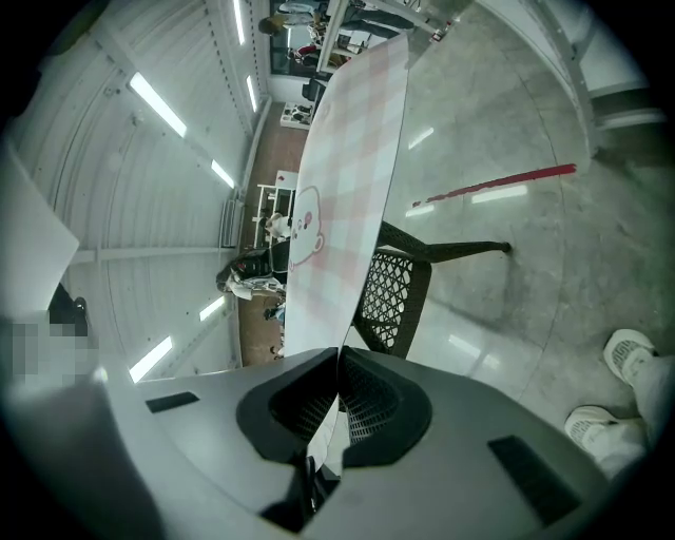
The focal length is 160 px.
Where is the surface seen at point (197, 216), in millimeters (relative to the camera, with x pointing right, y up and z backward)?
(-3100, 1182, -2754)

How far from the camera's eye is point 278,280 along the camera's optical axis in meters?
1.548

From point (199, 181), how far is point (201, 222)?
91.3 cm

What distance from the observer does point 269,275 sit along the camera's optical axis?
151.5 cm

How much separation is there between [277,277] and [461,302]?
4.917ft

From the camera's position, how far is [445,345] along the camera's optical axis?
579mm

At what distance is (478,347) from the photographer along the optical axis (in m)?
0.444

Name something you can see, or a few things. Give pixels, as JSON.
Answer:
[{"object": "cloth", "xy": [348, 157]}]

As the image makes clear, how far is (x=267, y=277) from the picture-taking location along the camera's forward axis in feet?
4.968

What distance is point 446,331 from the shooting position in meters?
0.589

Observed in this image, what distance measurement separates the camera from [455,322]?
1.839 feet

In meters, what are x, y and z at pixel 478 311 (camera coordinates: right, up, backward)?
(0.524, -0.156, -0.472)

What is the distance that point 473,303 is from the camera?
0.498 m
